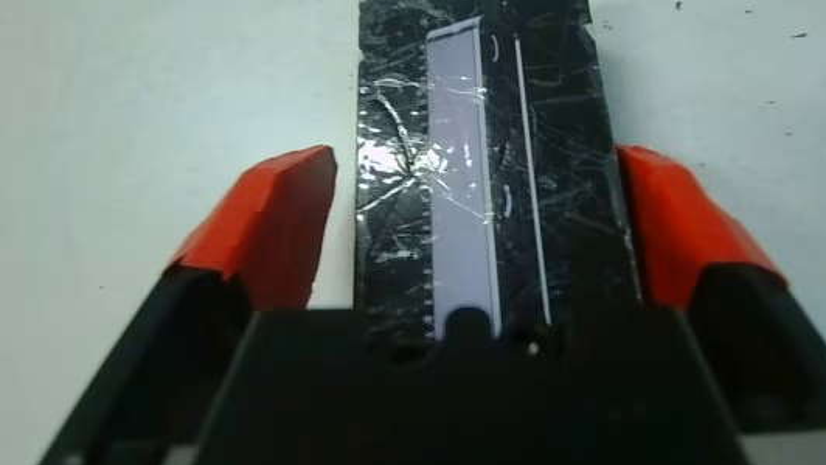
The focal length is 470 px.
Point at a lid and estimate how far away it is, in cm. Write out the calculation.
Position in the image: (474, 148)
Edge pixels: (358, 183), (612, 140)
Size in the image = sqrt((612 - 358)**2 + (183 - 140)**2) = 258 px
Physical size ~ 5.9 cm
Depth = focal length * physical size / size in the image = 470 * 5.9 / 258 = 10.7 cm
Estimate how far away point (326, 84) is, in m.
0.16
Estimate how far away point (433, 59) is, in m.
0.12
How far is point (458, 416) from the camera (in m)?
0.05
